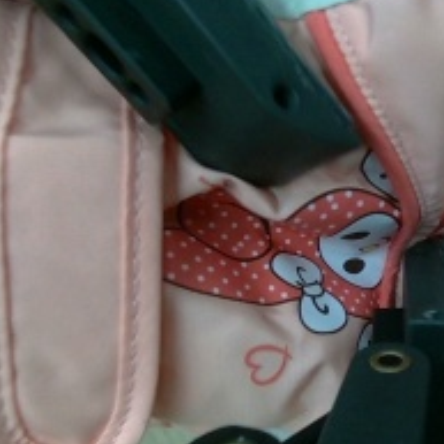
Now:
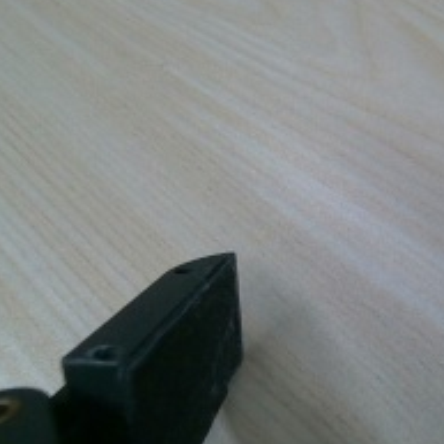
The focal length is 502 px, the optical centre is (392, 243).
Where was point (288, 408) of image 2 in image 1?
out of view
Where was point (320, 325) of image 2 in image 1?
out of view
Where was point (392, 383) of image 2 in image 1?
out of view
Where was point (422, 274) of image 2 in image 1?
out of view
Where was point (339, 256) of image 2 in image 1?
out of view
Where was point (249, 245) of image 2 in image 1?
out of view
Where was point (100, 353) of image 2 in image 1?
on the gripper
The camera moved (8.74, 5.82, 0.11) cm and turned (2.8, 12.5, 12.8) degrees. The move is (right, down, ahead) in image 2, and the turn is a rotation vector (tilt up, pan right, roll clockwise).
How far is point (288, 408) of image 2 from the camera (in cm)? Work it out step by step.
In image 1: out of view, so can't triangulate
Depth ≈ 9.7 cm
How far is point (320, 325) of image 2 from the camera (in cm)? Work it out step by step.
In image 1: out of view, so can't triangulate
Depth ≈ 10.5 cm
